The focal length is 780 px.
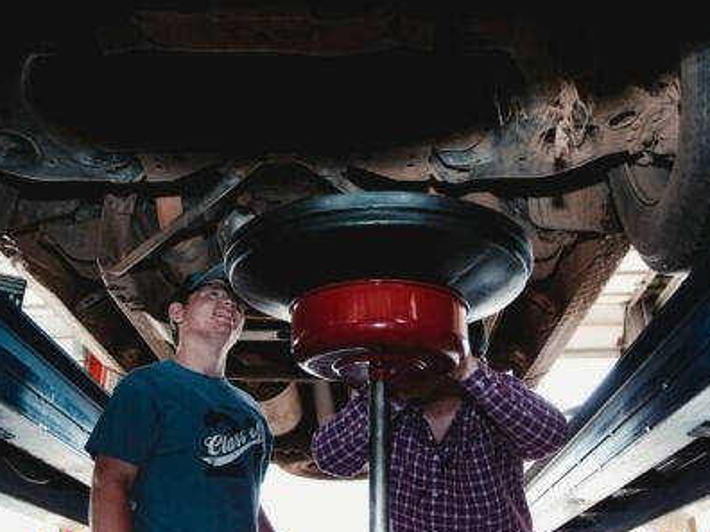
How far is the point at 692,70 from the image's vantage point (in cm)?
115

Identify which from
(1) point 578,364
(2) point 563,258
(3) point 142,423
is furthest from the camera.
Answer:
(1) point 578,364

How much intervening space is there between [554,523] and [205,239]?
1.26m

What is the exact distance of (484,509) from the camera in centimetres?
110

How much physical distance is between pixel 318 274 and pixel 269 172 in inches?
37.7

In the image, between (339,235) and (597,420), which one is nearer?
(339,235)

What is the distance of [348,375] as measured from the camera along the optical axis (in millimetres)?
799

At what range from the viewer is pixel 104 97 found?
5.24 ft

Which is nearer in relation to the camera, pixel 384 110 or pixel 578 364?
pixel 384 110

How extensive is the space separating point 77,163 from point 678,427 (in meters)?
1.17

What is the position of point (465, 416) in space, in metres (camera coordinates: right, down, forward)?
(0.16, 0.22, 1.15)

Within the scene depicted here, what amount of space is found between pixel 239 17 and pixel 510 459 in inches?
30.8

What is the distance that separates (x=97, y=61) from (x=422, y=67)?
2.14ft

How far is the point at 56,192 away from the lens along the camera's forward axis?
1.63m

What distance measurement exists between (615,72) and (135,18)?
808 millimetres

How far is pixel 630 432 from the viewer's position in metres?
1.35

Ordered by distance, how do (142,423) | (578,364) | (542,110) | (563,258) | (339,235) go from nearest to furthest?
(339,235) → (142,423) → (542,110) → (563,258) → (578,364)

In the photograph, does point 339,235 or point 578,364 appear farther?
point 578,364

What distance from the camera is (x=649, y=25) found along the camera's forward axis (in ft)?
4.05

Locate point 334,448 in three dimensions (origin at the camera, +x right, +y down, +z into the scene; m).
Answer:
(-0.03, 0.26, 1.10)

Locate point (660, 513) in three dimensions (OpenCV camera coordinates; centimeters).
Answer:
(74, 60, 193)

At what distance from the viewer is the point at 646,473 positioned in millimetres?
1704

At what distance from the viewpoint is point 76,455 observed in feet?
5.24
